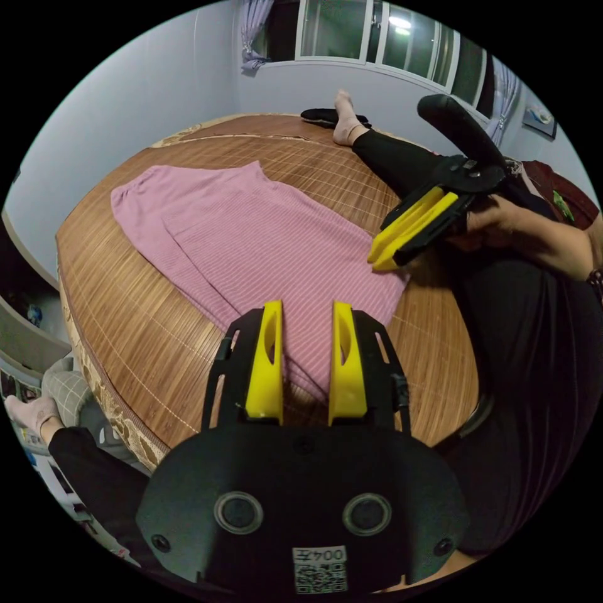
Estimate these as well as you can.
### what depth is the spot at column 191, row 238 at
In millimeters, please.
213 millimetres

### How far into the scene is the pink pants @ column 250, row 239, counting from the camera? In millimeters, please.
222 millimetres

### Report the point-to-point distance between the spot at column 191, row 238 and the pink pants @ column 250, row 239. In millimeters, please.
91 millimetres

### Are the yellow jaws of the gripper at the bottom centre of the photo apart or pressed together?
The yellow jaws are apart, with a gap between them.

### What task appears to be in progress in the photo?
Folding a pink garment with grippers.

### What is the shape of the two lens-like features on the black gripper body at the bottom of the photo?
The two lens-like features are circular.

